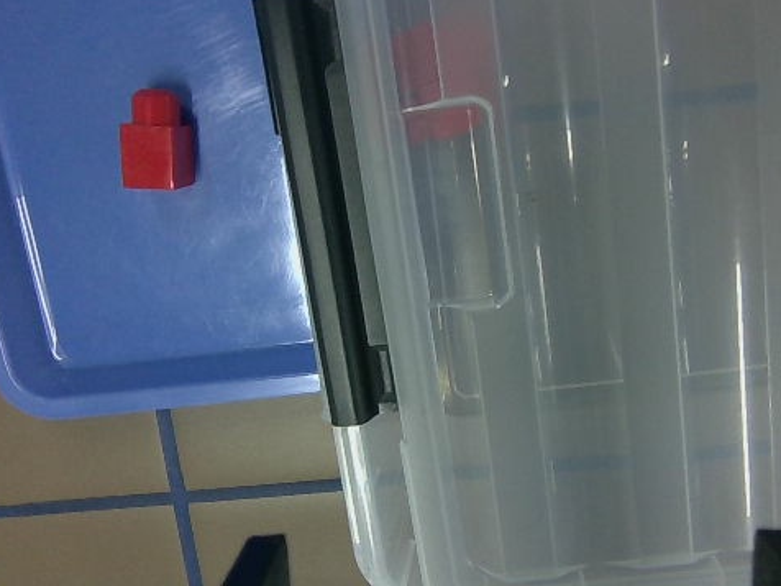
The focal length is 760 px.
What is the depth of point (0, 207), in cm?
47.4
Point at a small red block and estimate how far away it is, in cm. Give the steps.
Pixel: (159, 158)
Edge pixels: (157, 89), (157, 189)
Size in the image = 189 - 89 = 100 px
Physical size: about 5.9 cm
Depth = focal length * physical size / size in the image = 760 * 5.9 / 100 = 44.8 cm
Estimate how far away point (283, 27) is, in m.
0.287
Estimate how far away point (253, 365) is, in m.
0.493
